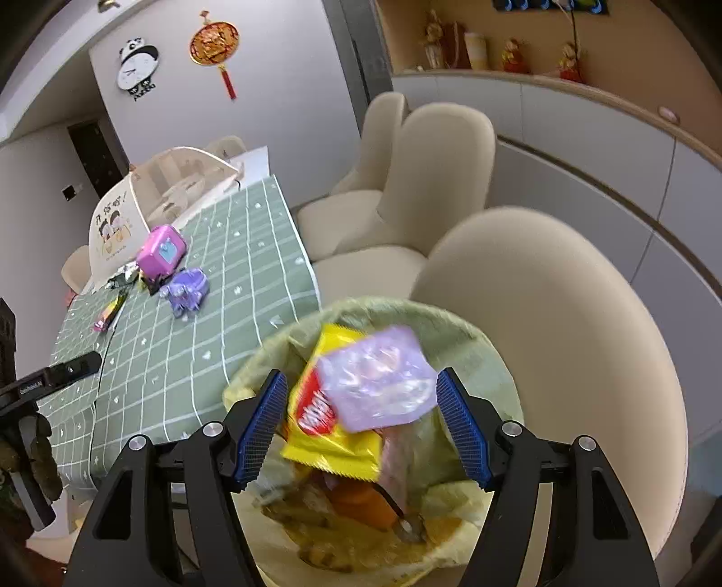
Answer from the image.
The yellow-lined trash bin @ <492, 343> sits 21 cm from the camera.
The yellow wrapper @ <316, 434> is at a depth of 16 cm.
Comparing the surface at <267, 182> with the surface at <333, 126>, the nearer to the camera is the surface at <267, 182>.
